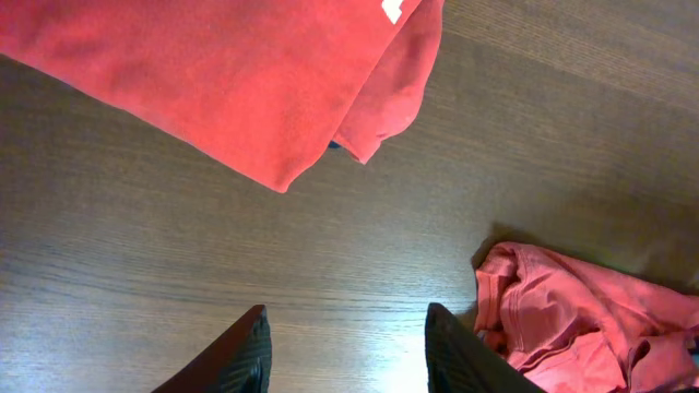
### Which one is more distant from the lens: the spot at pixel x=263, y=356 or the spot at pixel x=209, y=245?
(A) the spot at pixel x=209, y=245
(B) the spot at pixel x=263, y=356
(A) the spot at pixel x=209, y=245

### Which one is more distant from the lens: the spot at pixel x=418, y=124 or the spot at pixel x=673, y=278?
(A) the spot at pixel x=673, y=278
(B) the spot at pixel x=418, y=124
(A) the spot at pixel x=673, y=278

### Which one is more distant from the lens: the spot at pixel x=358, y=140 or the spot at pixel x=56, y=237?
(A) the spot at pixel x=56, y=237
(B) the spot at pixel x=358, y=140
(A) the spot at pixel x=56, y=237

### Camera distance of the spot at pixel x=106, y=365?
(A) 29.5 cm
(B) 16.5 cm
(A) 29.5 cm

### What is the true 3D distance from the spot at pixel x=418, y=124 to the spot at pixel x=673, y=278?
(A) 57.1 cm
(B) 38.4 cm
(B) 38.4 cm

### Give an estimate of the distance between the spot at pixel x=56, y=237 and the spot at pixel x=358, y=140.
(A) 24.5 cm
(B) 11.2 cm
(A) 24.5 cm

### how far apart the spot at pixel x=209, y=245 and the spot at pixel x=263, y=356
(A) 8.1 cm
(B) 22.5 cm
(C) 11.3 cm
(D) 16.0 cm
(B) 22.5 cm

